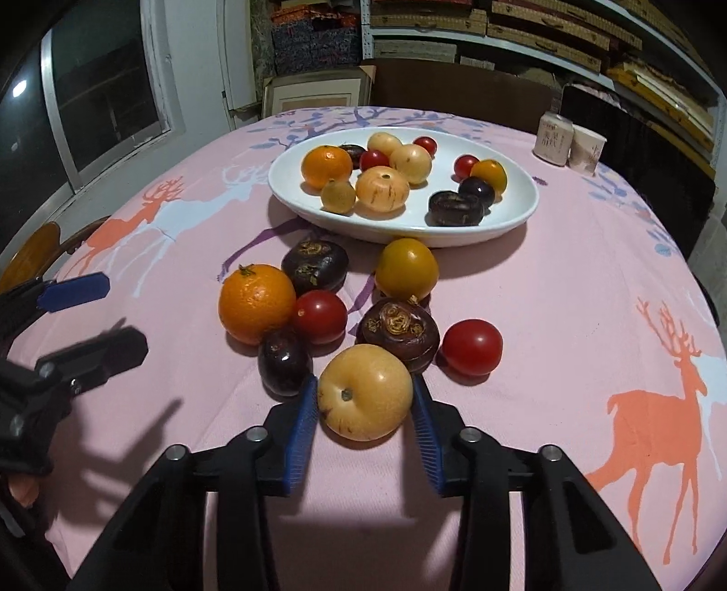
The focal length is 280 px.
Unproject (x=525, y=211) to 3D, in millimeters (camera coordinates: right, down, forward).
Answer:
(124, -66, 184)

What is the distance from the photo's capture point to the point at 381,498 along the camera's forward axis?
0.098m

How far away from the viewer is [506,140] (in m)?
0.431

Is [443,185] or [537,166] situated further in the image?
[537,166]

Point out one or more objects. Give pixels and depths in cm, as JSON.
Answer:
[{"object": "pale fruit", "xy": [366, 398], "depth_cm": 10.2}]

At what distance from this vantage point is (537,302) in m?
0.169

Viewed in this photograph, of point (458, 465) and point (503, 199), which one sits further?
point (503, 199)

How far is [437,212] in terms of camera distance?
0.198m

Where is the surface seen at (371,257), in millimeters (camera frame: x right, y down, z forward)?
(5, -27, 198)

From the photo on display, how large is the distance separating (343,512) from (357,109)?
708 millimetres

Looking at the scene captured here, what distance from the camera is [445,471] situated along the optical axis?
6.3 centimetres

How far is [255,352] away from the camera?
0.492 ft

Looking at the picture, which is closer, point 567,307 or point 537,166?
point 567,307

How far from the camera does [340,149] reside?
23.5cm

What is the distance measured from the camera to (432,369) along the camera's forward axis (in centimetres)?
14.1

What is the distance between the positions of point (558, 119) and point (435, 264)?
0.433m

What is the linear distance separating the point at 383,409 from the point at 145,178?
4.717ft

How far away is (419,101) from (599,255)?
4.020 ft
